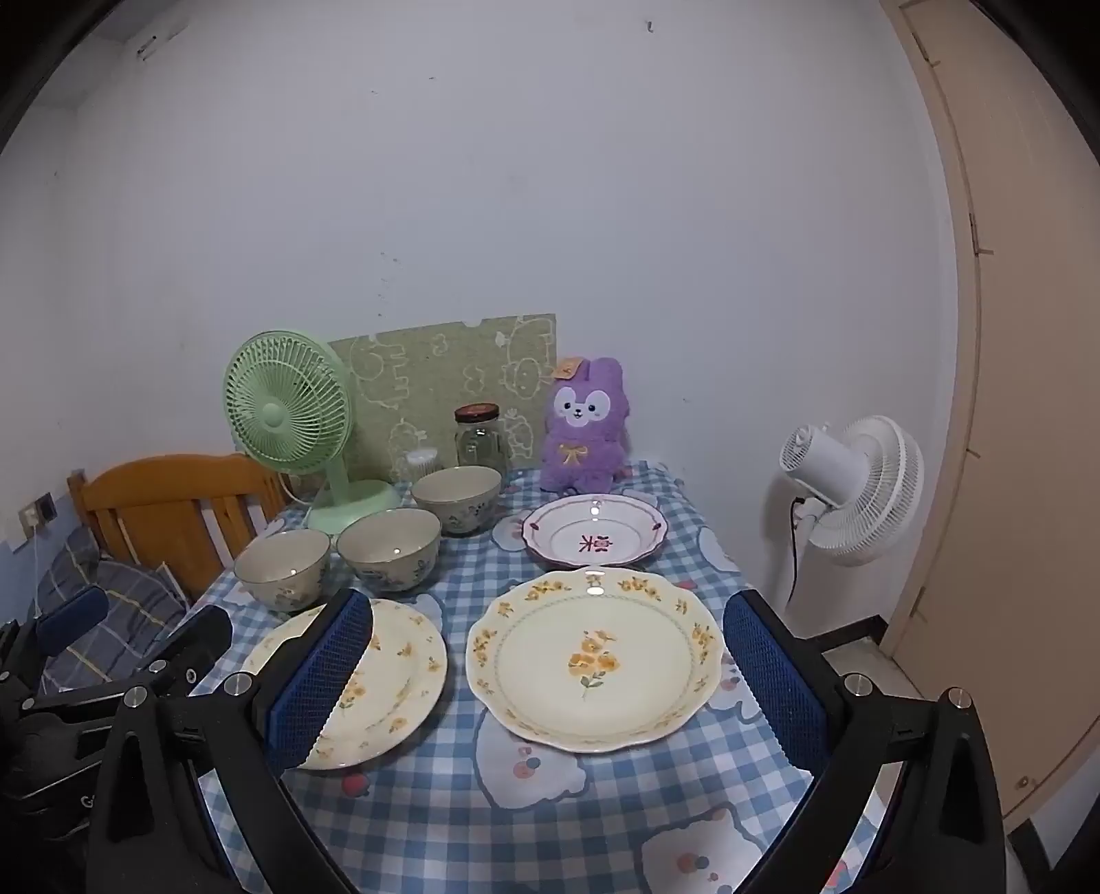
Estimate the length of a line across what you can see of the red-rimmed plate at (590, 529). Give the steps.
Actual span ~ 17.7 cm
Edge pixels: (522, 534), (667, 526)
Span in the image = sqrt((667 - 522)**2 + (534 - 526)**2) = 145 px
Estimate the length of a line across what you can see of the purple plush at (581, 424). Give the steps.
Actual span ~ 12.2 cm
Edge pixels: (546, 422), (623, 427)
Span in the image = sqrt((623 - 546)**2 + (427 - 422)**2) = 77 px
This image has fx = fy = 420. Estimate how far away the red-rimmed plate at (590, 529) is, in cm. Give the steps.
Depth = focal length * actual span / span in the image = 420 * 17.7 / 145 = 51.3 cm
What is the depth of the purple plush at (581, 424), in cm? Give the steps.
Depth = focal length * actual span / span in the image = 420 * 12.2 / 77 = 66.5 cm
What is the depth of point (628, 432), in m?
0.767
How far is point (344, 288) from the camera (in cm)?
63.6
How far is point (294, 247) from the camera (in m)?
0.595
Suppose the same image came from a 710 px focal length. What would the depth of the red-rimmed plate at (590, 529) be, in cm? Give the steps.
Depth = focal length * actual span / span in the image = 710 * 17.7 / 145 = 86.7 cm
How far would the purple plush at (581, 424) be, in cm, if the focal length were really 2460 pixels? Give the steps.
Depth = focal length * actual span / span in the image = 2460 * 12.2 / 77 = 389.8 cm
